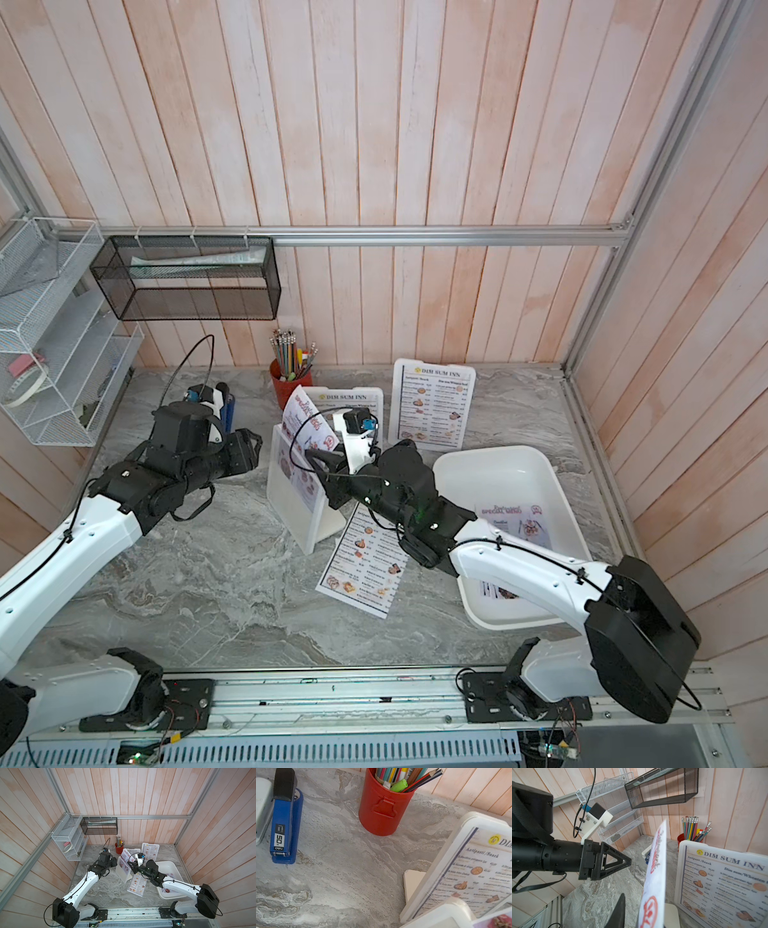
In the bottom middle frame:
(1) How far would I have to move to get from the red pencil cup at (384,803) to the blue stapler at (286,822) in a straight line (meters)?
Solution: 0.157 meters
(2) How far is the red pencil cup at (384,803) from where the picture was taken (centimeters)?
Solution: 31.5 centimeters
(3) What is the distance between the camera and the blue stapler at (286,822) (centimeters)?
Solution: 30.2 centimeters
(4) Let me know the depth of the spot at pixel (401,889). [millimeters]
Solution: 343 millimeters
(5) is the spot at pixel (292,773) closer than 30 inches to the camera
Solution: yes
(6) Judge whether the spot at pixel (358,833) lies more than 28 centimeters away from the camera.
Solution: yes
